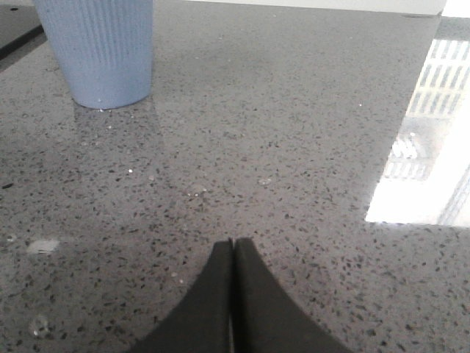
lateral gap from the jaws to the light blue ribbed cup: left by 0.085 meters
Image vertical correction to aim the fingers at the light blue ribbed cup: up
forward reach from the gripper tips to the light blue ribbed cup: 0.137 meters
